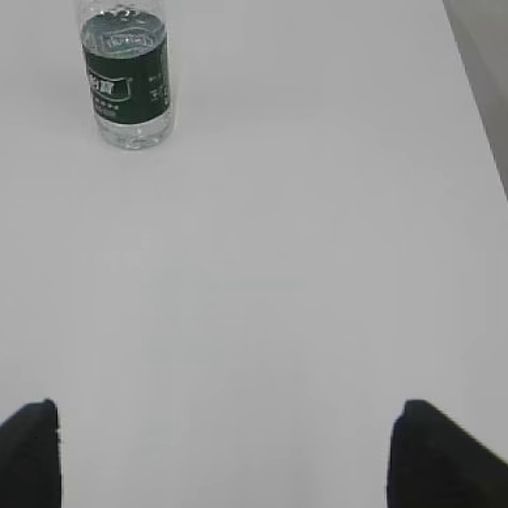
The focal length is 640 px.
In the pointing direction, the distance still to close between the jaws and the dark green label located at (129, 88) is 358 millimetres.
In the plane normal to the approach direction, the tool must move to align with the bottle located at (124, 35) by 55 millimetres to the left and 51 millimetres up.
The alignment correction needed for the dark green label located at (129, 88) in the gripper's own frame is 55 millimetres to the left and 17 millimetres up.
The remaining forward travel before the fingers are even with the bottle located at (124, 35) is 347 millimetres.
